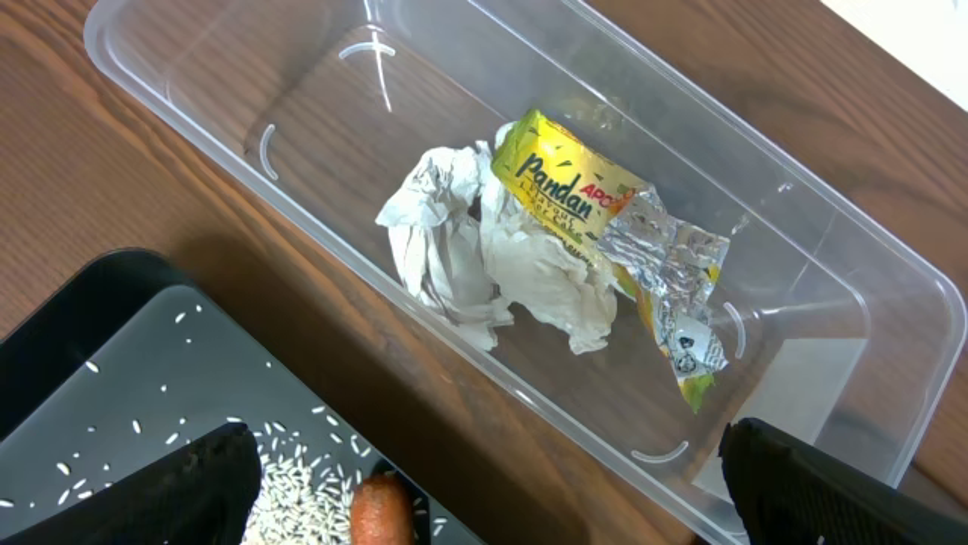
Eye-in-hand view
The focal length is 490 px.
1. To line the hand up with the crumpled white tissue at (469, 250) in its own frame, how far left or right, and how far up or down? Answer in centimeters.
left 0.8, down 2.3
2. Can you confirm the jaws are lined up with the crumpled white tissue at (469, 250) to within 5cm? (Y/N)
Y
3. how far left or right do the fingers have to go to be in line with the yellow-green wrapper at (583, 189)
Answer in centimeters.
right 4.7
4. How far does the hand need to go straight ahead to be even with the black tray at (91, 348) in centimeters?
12.2
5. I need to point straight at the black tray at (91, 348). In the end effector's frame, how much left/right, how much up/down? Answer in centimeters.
left 19.0, down 6.3
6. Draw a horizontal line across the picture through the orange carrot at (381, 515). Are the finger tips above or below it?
above
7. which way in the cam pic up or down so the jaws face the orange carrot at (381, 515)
down
